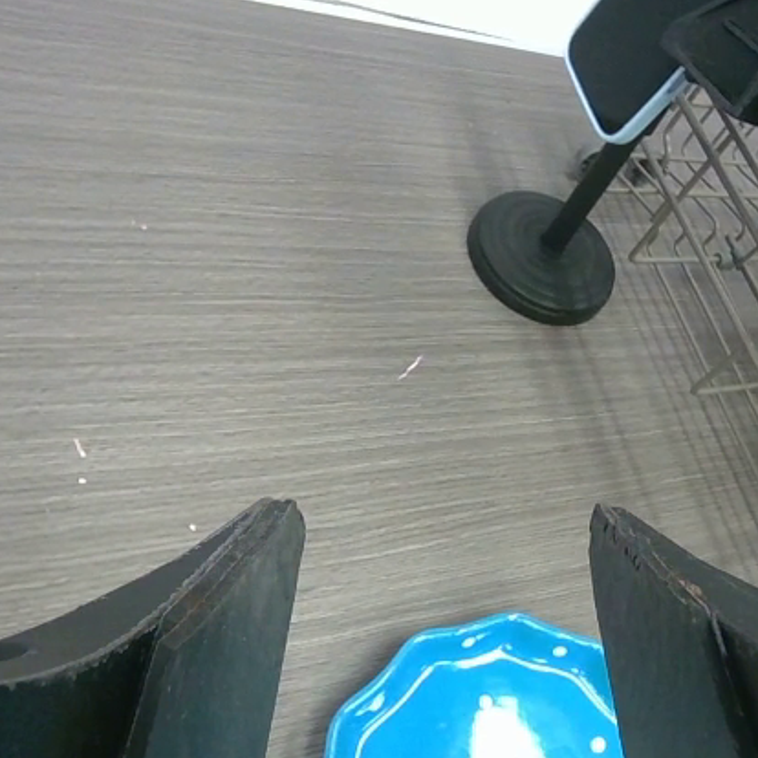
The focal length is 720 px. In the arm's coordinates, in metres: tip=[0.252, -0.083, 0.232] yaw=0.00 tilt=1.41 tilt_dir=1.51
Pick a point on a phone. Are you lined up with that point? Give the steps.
Phone: pixel (625, 68)
Going straight down, the gripper lands at: (284, 691)
Gap right in the image ~ 0.112 m
Gap up in the image ~ 0.279 m
Image right, in the arm's axes = (cos(yaw), sin(yaw)) = (cos(0.00), sin(0.00)) = (1.000, 0.000)
Image up, in the arm's axes = (-sin(yaw), cos(yaw)) = (0.000, 1.000)
Move = gap right * image right + gap up * image up = 0.112 * (1.000, 0.000) + 0.279 * (0.000, 1.000) = (0.112, 0.279) m
Goal = tip + move = (0.252, -0.083) + (0.112, 0.279) = (0.364, 0.196) m
Length of the move = sqrt(0.112**2 + 0.279**2) = 0.301 m
Lined up (within 0.02 m)? 0.301 >= 0.02, so no
